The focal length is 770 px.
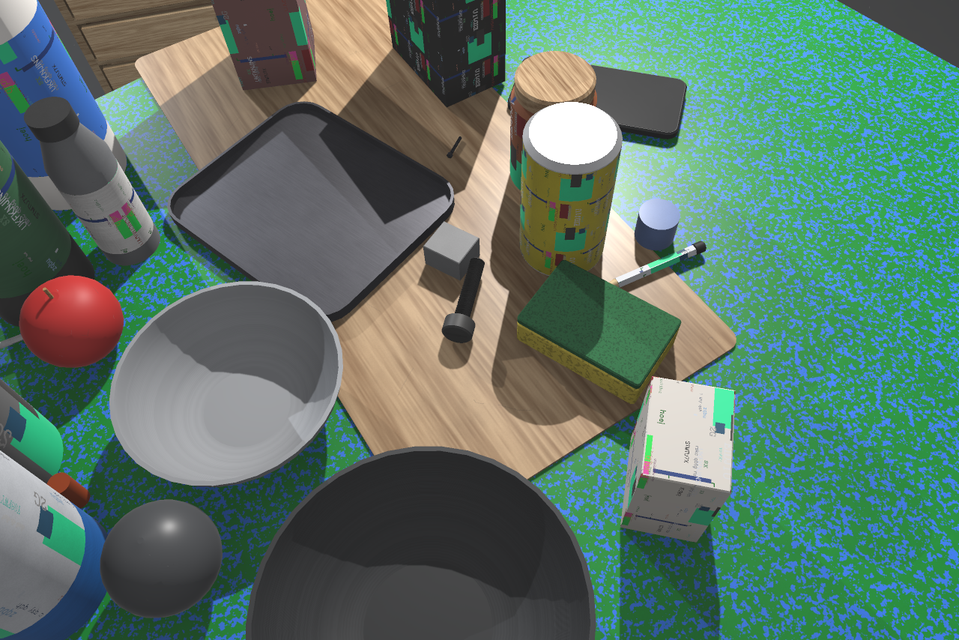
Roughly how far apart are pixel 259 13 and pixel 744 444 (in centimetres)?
52.1

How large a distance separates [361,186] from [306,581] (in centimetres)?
32.9

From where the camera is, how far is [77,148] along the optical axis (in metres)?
0.52

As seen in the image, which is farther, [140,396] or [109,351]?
[109,351]

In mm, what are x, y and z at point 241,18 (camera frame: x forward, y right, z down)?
(658, -203, -257)

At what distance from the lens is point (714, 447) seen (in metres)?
0.42

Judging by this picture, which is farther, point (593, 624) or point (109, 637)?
point (109, 637)

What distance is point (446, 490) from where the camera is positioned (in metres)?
0.48

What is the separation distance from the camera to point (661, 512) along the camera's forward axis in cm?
45.4

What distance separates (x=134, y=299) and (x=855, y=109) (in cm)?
63.5

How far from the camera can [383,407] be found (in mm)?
539

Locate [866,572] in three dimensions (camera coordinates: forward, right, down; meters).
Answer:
(0.473, 0.237, 0.155)

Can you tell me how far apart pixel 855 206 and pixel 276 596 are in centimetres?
52.7

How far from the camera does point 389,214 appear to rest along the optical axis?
63.0cm

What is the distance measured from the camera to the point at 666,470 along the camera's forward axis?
418 millimetres

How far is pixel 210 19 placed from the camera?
1506 millimetres

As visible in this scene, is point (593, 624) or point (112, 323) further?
point (112, 323)
